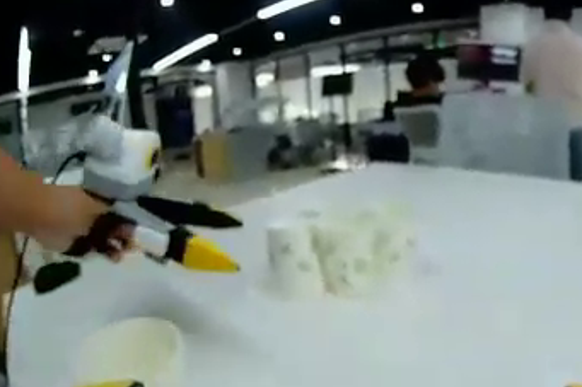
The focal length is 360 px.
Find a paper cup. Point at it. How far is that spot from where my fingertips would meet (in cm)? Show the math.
Where the fingertips would meet: pixel (376, 377), depth ≈ 12.8 cm
Paper cup: pixel (292, 259), depth ≈ 39.4 cm
Forward = object depth − fingertip depth = 39.4 − 12.8 = 26.6 cm
Right of the fingertips ≈ -7.0 cm
Down from the fingertips ≈ -2.3 cm
Distance = √(forward² + right² + down²) = √(26.6² + (-7.0)² + (-2.3)²) = 27.6 cm
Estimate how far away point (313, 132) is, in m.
5.931
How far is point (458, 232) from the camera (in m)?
0.583
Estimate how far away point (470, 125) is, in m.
1.101
